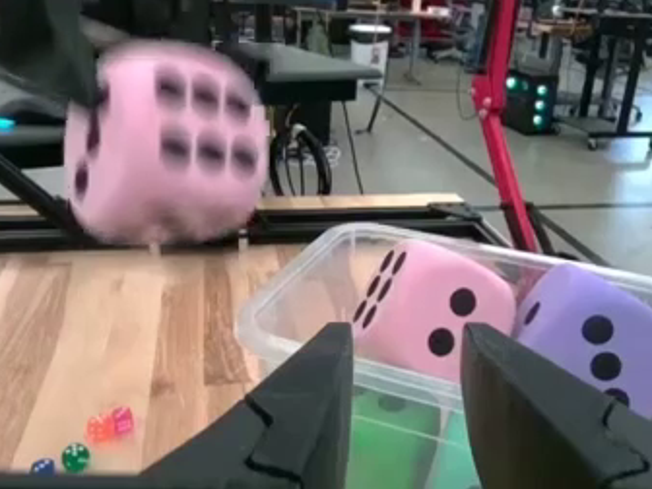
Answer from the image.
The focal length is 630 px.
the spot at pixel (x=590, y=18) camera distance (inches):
165.3
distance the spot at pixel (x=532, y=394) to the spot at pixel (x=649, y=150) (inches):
203.7
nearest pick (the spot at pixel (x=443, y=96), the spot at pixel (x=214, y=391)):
spot at pixel (x=214, y=391)
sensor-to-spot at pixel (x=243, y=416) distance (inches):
2.8
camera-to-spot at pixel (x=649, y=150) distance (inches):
181.4
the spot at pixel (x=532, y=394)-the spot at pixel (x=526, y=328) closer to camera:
spot at pixel (x=532, y=394)
